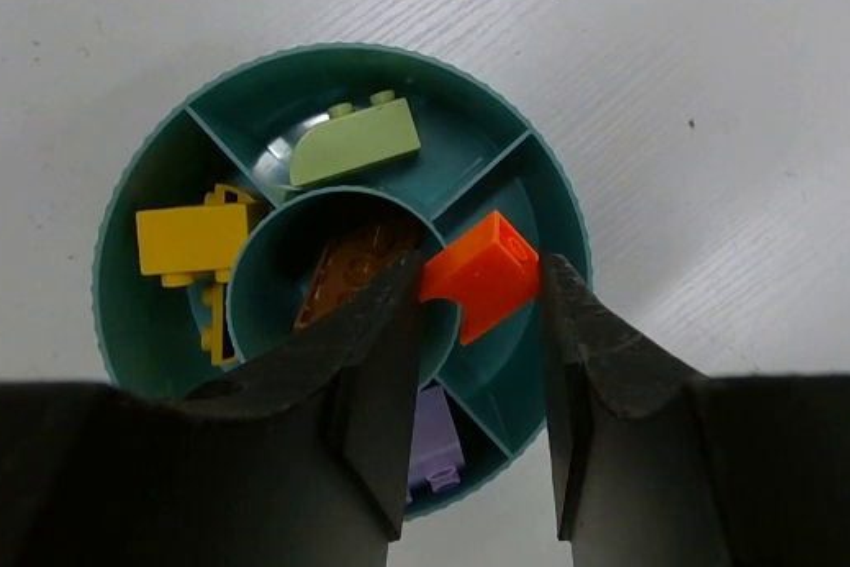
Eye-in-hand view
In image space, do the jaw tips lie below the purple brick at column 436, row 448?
No.
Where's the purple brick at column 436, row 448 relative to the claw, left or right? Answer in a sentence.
Measured against the claw, the purple brick at column 436, row 448 lies left.
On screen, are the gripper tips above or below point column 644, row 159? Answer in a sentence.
In the image, the gripper tips are below point column 644, row 159.
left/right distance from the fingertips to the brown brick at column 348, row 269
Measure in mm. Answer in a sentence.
The side-to-side move that centers the gripper on the brown brick at column 348, row 269 is 50 mm left.
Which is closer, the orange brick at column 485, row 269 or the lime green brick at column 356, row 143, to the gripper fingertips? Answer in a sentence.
Of the orange brick at column 485, row 269 and the lime green brick at column 356, row 143, the one closer to the gripper's fingertips is the orange brick.
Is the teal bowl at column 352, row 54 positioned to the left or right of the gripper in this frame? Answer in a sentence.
From the hand's current position, the teal bowl at column 352, row 54 is to the left.
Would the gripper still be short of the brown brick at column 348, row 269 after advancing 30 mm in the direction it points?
Yes.
